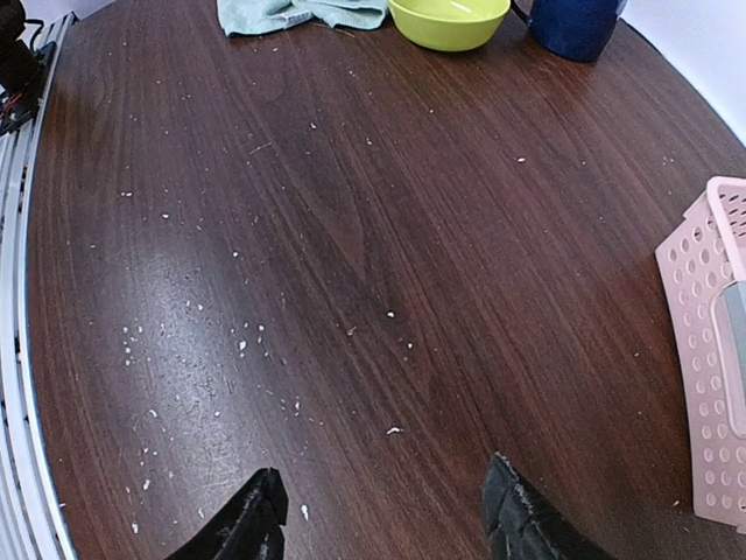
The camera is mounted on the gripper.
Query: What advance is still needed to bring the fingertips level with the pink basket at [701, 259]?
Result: 10.8 cm
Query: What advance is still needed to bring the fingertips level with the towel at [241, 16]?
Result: 36.3 cm
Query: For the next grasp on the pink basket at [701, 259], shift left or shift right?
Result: Right
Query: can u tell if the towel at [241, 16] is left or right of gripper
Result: Left
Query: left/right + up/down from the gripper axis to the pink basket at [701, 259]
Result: Right 19.0 cm, up 2.4 cm
